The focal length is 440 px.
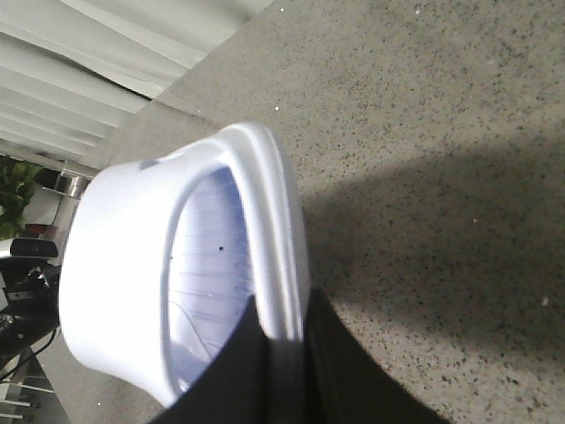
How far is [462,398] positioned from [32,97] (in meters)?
1.162

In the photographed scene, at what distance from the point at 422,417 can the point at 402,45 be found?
326 mm

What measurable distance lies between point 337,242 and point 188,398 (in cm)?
26.9

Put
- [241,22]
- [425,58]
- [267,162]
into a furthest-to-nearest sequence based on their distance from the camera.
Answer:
[241,22], [425,58], [267,162]

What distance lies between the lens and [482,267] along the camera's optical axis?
9.25 inches

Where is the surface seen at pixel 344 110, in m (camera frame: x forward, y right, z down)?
(0.377, 0.053, -0.086)

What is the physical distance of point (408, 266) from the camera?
274mm

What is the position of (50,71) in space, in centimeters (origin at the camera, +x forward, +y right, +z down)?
(93.8, -48.4, -29.3)

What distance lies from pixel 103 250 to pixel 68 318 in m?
0.027

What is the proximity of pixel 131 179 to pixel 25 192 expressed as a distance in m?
1.593

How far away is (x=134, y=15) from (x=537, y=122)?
0.595 metres

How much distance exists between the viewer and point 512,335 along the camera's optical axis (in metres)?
0.213

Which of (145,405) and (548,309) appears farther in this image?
(145,405)

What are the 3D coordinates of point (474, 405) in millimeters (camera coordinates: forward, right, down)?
(219, 93, 94)

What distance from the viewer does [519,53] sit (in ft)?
0.832

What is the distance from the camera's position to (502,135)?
248mm

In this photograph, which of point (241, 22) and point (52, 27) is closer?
point (241, 22)

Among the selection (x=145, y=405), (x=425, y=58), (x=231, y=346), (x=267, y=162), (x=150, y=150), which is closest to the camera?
(x=231, y=346)

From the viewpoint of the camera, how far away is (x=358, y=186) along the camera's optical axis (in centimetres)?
33.4

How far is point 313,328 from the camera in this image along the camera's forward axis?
0.092 metres

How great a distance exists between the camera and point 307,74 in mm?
447

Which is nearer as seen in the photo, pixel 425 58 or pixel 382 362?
pixel 382 362

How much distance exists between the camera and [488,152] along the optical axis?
0.827 ft
